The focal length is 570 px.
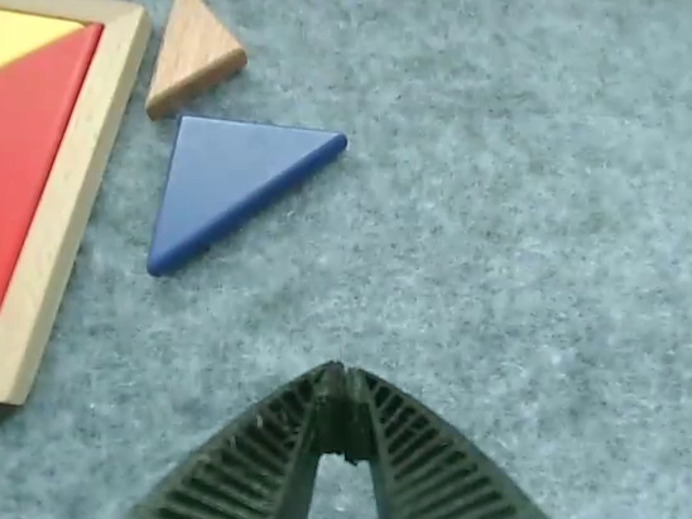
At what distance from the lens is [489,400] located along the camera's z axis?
0.15 meters

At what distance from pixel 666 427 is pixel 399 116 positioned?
0.12 m

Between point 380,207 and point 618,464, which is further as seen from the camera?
point 380,207

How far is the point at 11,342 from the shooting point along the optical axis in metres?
0.15

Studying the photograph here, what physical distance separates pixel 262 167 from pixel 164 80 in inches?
1.59

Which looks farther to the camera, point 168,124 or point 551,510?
point 168,124

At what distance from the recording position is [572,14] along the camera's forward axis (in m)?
0.19

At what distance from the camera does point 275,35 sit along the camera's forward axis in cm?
18.6

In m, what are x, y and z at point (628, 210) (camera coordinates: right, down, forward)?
(0.083, -0.014, 0.163)

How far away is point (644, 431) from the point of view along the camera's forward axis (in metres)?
0.14

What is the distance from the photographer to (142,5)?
0.587 feet

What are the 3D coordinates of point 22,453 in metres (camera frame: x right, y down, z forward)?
(-0.080, 0.048, 0.145)

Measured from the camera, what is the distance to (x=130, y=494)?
141mm

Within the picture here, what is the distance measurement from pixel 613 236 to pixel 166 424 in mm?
132

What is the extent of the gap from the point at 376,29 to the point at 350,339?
4.02 inches

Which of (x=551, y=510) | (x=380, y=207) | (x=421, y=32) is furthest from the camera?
(x=421, y=32)

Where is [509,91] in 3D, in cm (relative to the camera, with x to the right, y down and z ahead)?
(5.2, -5.3, 17.9)

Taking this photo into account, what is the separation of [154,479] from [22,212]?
77mm

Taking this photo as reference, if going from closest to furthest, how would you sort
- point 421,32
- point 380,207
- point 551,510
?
point 551,510
point 380,207
point 421,32

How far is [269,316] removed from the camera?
0.15m

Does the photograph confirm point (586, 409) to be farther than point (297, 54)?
No

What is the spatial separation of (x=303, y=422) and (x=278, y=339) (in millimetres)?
50

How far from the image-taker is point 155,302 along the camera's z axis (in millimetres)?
157
